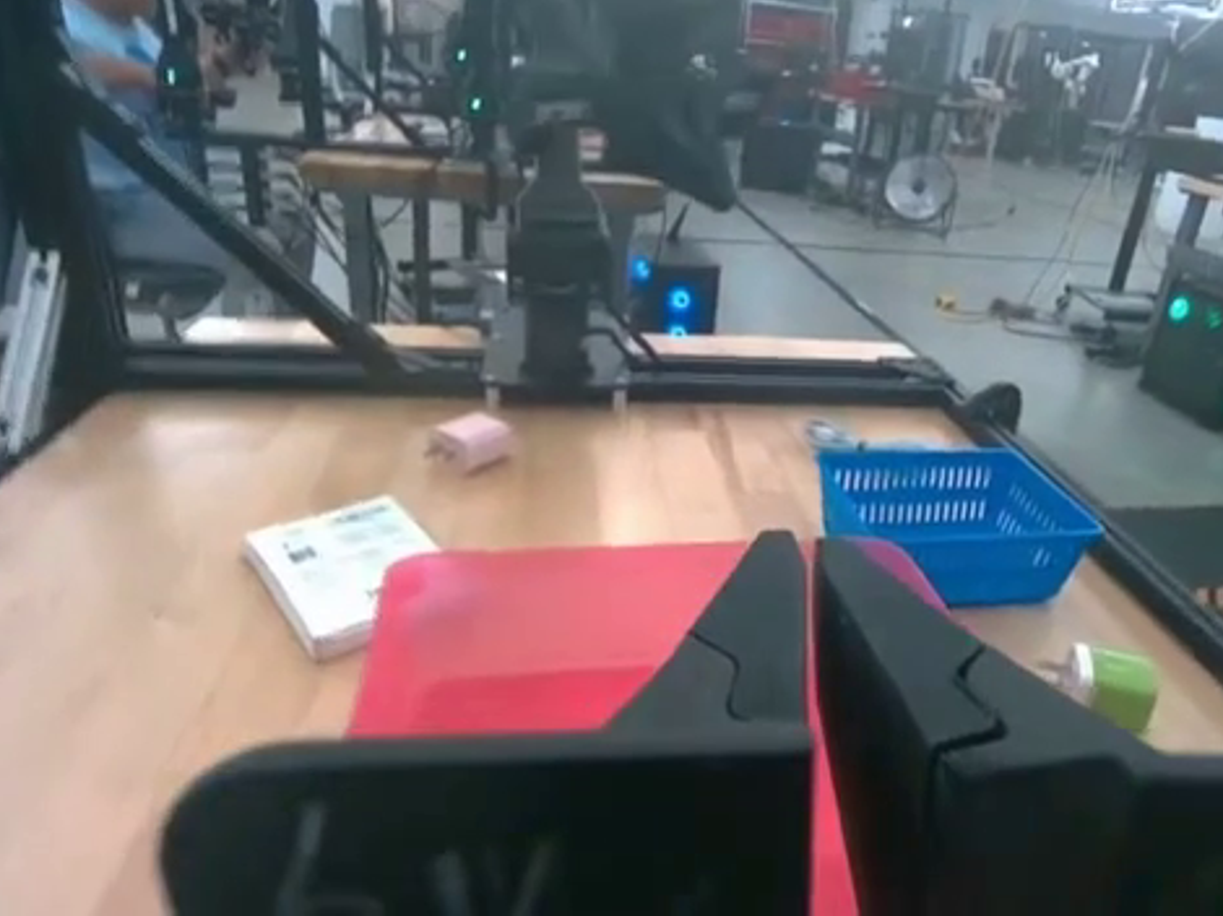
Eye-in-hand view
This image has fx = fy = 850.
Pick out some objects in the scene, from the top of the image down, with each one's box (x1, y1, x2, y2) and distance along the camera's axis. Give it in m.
1. wooden workbench: [299, 148, 666, 216], 1.757 m
2. electric fan: [882, 156, 958, 226], 4.574 m
3. black computer tower: [630, 237, 721, 336], 2.829 m
4. pink charger plug: [427, 414, 515, 474], 0.602 m
5. blue plastic basket: [817, 450, 1101, 606], 0.604 m
6. white book: [245, 497, 437, 661], 0.460 m
7. red plastic tray: [349, 544, 942, 916], 0.417 m

